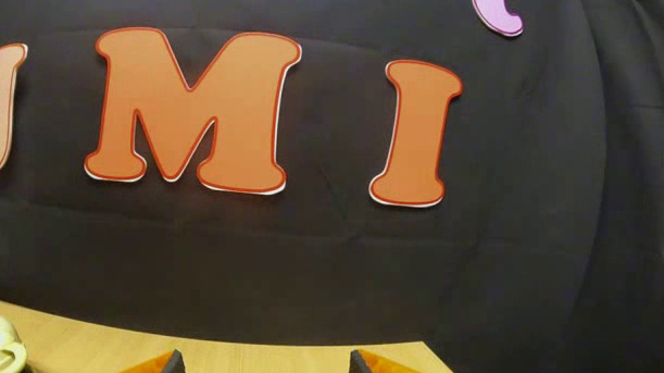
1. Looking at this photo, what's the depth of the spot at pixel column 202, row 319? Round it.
64 cm.
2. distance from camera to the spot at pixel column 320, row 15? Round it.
57 cm.
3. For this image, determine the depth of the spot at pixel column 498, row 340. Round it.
82 cm.
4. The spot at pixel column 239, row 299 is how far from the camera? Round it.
64 cm.
